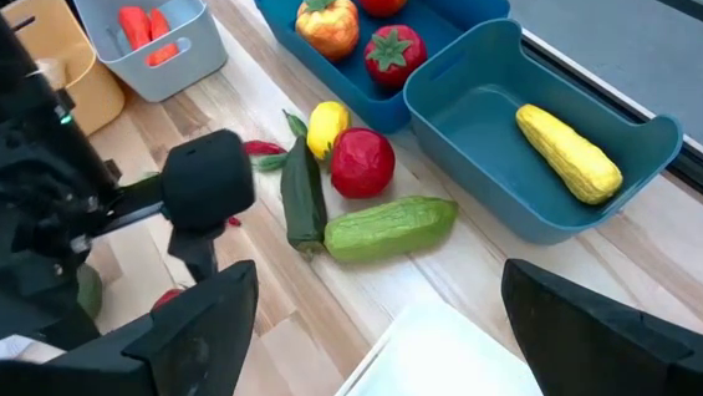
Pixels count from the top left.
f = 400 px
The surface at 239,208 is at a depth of 19.9 cm.
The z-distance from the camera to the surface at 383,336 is 35.3 cm.
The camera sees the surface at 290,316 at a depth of 37.8 cm.
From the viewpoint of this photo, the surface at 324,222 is 39.8 cm away.
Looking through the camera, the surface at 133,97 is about 54.2 cm away.
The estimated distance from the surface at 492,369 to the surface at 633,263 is 15.8 cm.
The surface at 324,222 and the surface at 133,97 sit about 34.1 cm from each other.
